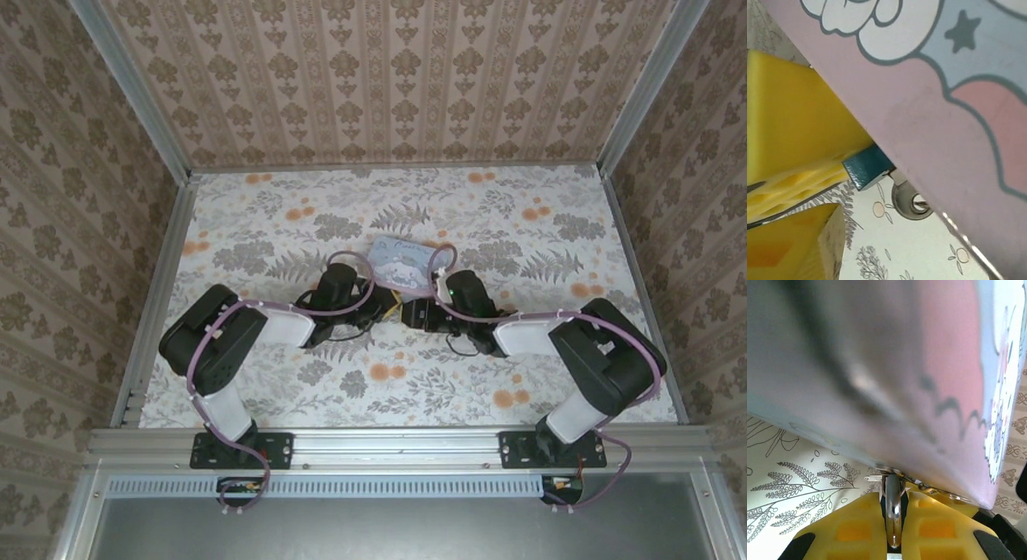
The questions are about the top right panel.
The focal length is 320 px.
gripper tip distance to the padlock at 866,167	0.02 m.
